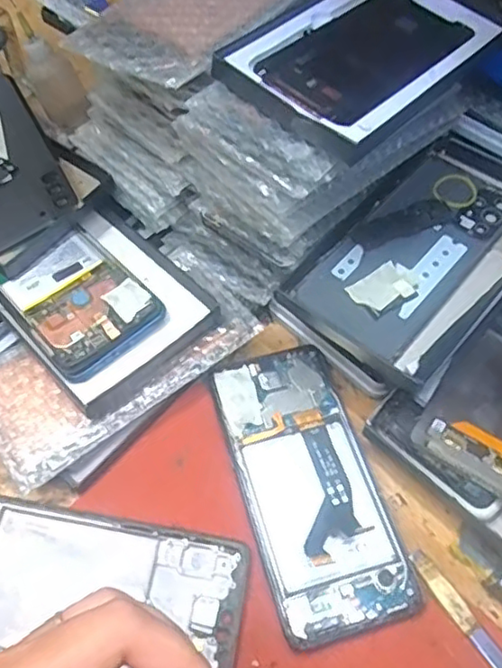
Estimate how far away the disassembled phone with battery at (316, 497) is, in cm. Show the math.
Edge pixels: (267, 356), (359, 633)
True size ≈ 16.6 cm
Apparent size = √((359 - 267)² + (633 - 356)²) = 292 px
Focal length ≈ 630 px
Depth = focal length · true size / apparent size = 630 · 16.6 / 292 = 35.8 cm
